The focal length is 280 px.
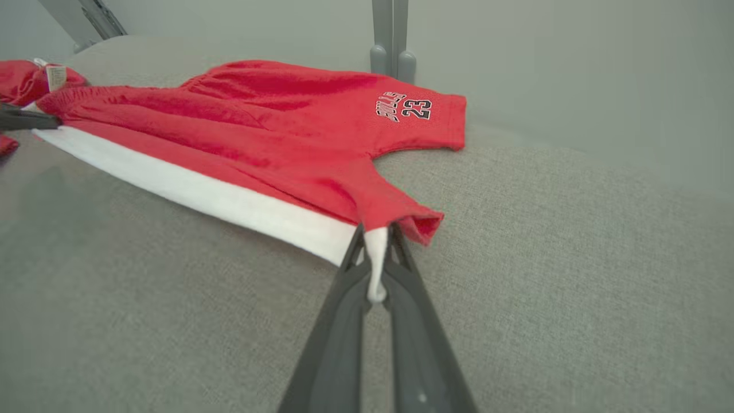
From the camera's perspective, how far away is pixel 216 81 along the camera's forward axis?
1.008ft

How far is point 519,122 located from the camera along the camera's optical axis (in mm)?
613

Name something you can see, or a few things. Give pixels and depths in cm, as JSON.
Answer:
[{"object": "grey post", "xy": [389, 35], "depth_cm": 59.6}]

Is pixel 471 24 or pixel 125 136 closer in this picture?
pixel 125 136

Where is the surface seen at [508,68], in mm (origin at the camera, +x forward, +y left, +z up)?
(536, -269, 261)

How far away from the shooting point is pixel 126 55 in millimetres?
441

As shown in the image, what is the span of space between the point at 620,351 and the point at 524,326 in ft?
0.214

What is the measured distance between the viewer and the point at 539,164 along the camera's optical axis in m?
0.282

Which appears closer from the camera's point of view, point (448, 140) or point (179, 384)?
point (179, 384)

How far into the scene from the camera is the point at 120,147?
24.6 centimetres

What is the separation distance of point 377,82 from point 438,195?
0.171 m

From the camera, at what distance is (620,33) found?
41.4 centimetres

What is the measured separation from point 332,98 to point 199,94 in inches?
5.68

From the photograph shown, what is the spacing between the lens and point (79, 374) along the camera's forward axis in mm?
201

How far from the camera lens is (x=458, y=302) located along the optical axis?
0.686 feet

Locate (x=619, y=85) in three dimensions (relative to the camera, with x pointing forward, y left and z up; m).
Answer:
(0.470, -0.430, 0.205)

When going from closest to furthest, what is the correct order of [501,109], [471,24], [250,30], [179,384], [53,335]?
[179,384] → [53,335] → [471,24] → [501,109] → [250,30]

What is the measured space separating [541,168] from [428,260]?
0.513 feet
